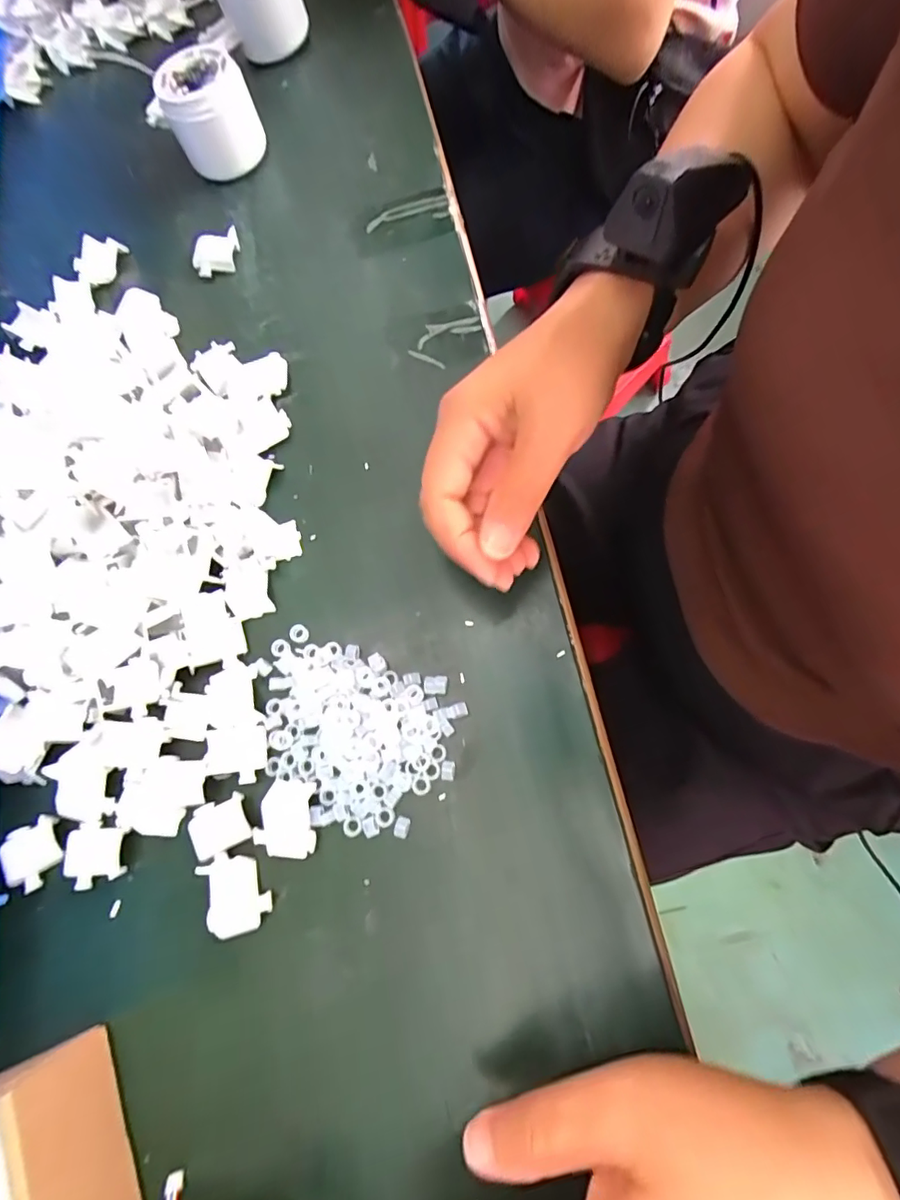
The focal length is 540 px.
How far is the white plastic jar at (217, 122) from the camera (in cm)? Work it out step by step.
Opposite edges: (180, 50), (240, 178)
Actual size ~ 9.7 cm
Apparent size = sqrt((240 - 180)**2 + (178 - 50)**2) = 141 px
Depth = focal length * actual size / apparent size = 540 * 9.7 / 141 = 37.1 cm
